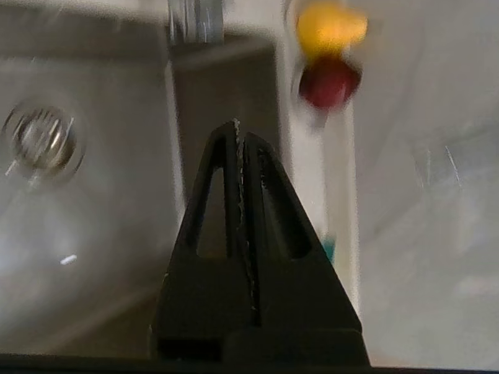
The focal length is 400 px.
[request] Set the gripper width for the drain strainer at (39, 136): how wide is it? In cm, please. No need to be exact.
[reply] 11 centimeters
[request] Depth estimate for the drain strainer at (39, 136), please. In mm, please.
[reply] 537 millimeters
